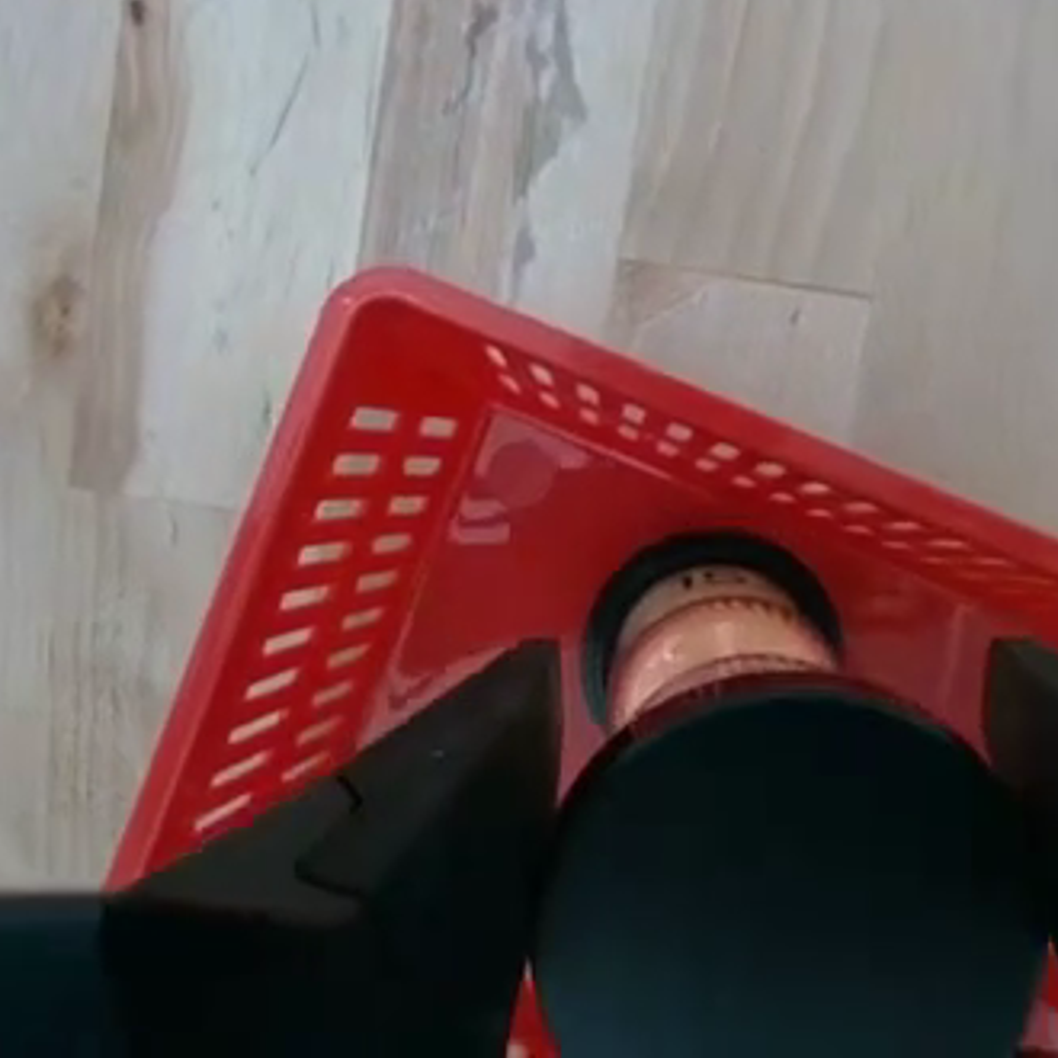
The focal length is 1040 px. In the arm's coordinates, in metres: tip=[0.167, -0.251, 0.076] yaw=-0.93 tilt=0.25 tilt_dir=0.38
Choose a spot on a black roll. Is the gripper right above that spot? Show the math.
Black roll: at (796, 864)
Spot straight below the gripper: (768, 672)
Offset right in the picture ≈ -0.002 m
Offset up in the picture ≈ -0.006 m
Picture right, in the arm's axes = (cos(yaw), sin(yaw)) = (cos(-0.93), sin(-0.93)) = (0.598, -0.802)
Picture up, in the arm's axes = (-sin(yaw), cos(yaw)) = (0.802, 0.598)
Move = offset right × picture right + offset up × picture up = -0.002 × (0.598, -0.802) + (-0.006) × (0.802, 0.598) = (-0.006, -0.002) m
Goal = tip + move = (0.167, -0.251) + (-0.006, -0.002) = (0.161, -0.253) m
Distance to move = √((-0.006)² + (-0.002)²) = 0.006 m
Lined up (within 0.02 m)? 0.006 < 0.02, so yes
